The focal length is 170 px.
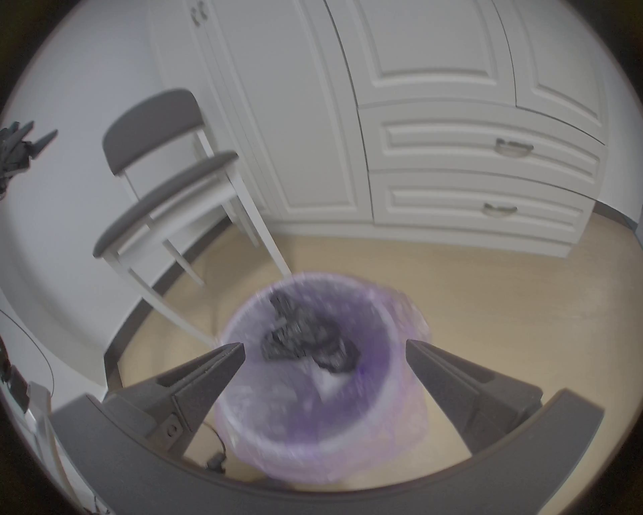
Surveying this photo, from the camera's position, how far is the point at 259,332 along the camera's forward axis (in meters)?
0.25

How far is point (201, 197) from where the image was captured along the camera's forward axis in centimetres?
30.7

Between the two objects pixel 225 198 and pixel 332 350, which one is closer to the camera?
pixel 332 350

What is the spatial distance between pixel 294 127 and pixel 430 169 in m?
0.41

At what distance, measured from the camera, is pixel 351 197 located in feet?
1.82

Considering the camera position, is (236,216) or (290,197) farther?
(236,216)

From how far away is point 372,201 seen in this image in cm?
53.2

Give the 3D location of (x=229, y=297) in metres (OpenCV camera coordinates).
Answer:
(-0.364, 0.154, 0.625)

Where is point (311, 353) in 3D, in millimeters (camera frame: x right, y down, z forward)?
(-15, 144, 241)

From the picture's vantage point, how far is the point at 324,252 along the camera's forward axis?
674 millimetres

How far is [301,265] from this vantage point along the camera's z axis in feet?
2.14

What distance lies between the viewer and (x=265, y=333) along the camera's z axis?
0.839 feet

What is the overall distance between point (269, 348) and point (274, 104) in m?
0.63

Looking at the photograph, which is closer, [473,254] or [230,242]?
[473,254]

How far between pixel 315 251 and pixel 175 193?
514mm

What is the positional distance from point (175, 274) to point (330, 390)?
1062 millimetres

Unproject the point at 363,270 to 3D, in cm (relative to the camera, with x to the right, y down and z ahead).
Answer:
(13.5, 3.9, 55.7)

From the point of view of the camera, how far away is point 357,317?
0.744 ft

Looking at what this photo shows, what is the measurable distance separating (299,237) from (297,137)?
429mm

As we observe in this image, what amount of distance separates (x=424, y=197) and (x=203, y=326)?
863mm

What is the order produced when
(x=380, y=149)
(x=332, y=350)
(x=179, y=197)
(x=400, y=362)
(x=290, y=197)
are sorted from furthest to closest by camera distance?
1. (x=290, y=197)
2. (x=380, y=149)
3. (x=179, y=197)
4. (x=332, y=350)
5. (x=400, y=362)

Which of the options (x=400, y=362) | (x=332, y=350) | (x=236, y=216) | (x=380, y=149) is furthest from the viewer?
(x=236, y=216)

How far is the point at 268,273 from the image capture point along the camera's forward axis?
0.67 m
